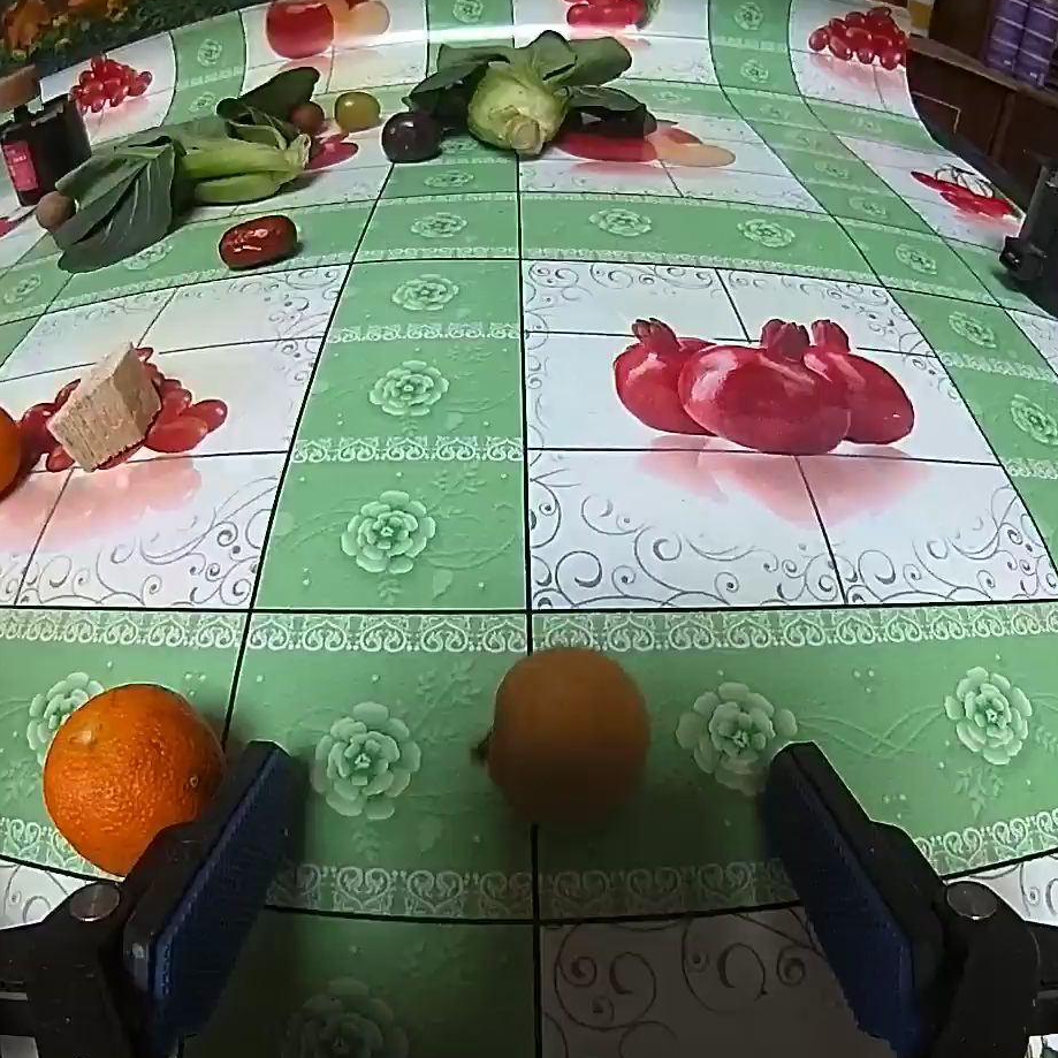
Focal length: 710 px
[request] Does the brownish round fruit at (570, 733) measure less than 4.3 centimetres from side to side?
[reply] Yes.
